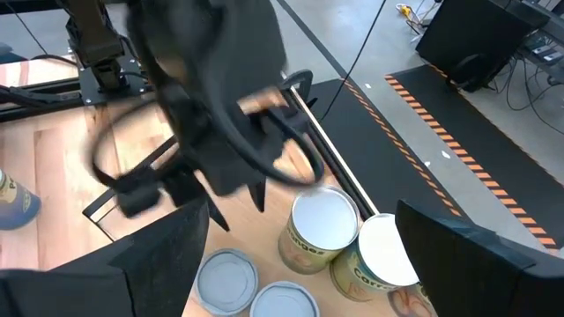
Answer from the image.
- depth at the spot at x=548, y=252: 153.6 centimeters.
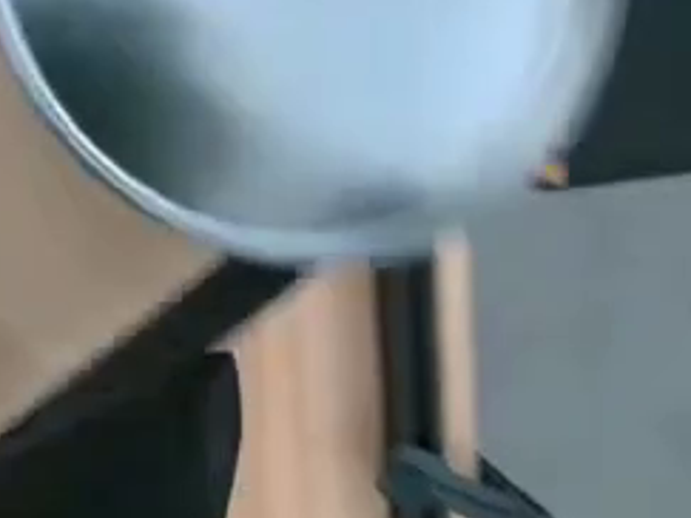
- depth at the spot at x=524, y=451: 143.0 centimeters.
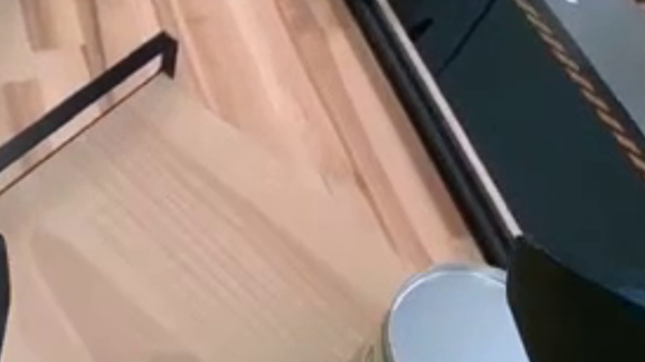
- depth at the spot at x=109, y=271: 37.3 centimeters.
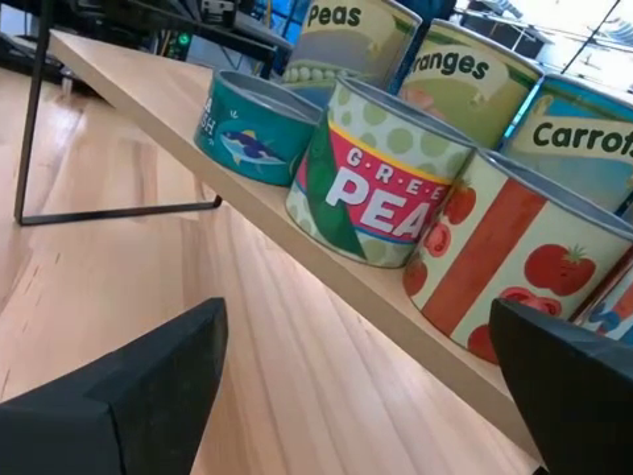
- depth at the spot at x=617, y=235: 12.5 centimeters.
